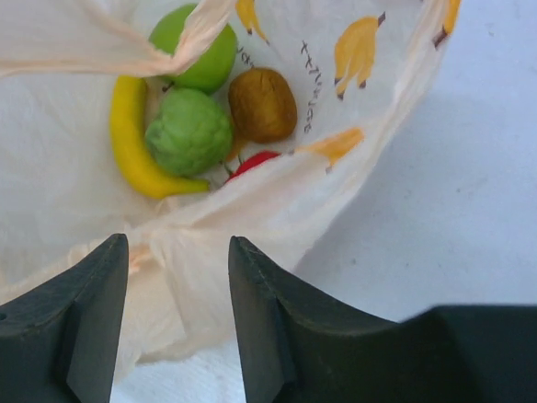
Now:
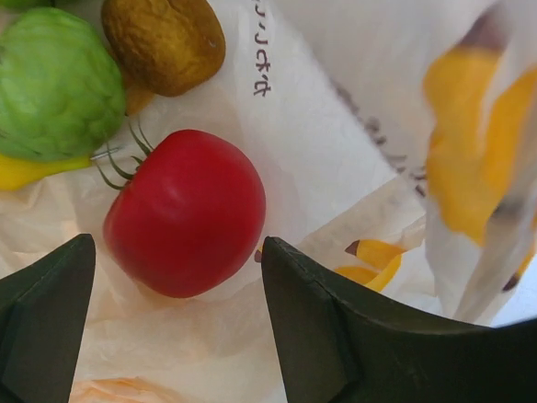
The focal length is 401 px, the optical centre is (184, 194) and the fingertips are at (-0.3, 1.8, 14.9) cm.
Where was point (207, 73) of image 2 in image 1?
[284, 132]
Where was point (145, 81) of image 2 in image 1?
[247, 131]
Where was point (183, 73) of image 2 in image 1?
[269, 126]
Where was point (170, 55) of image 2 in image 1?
[263, 114]
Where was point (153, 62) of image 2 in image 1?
[250, 119]
